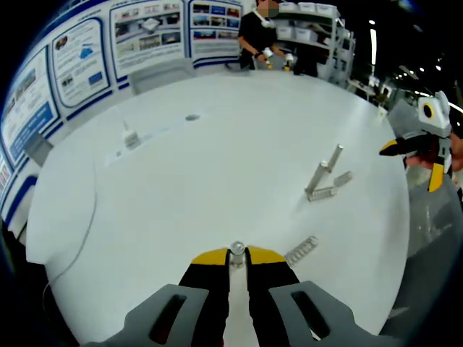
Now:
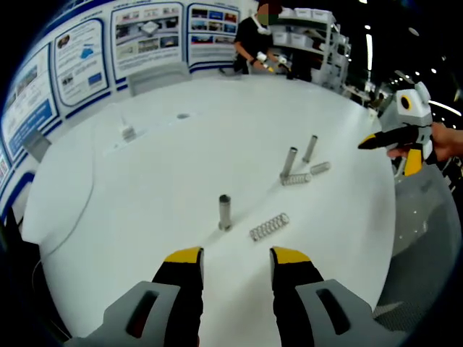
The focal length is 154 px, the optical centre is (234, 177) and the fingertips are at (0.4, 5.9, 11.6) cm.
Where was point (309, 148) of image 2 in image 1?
[332, 159]
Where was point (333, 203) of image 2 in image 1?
[357, 218]
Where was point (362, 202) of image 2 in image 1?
[380, 212]
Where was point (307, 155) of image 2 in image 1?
[330, 165]
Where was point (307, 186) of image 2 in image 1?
[332, 201]
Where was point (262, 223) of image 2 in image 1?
[291, 249]
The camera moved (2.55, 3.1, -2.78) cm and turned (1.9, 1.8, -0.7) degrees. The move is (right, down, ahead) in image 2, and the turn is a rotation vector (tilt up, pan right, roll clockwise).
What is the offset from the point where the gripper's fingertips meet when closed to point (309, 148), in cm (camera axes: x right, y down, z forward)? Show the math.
In image 1: (332, 159)
Lens distortion: too large to triangulate
Depth ≈ 26.2 cm
Right of the camera ≈ 14.2 cm
Down from the camera ≈ -5.4 cm
Offset = (right, down, depth) − fingertips = (14.2, -5.4, 26.2) − (0.4, 5.9, 11.6) = (13.8, -11.3, 14.6) cm
Between the fingers? no
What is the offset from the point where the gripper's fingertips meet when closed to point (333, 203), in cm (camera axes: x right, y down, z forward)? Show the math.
In image 1: (357, 218)
Lens distortion: too large to triangulate
Depth ≈ 21.2 cm
Right of the camera ≈ 16.3 cm
Down from the camera ≈ 4.3 cm
Offset = (right, down, depth) − fingertips = (16.3, 4.3, 21.2) − (0.4, 5.9, 11.6) = (15.9, -1.6, 9.6) cm
Between the fingers? no
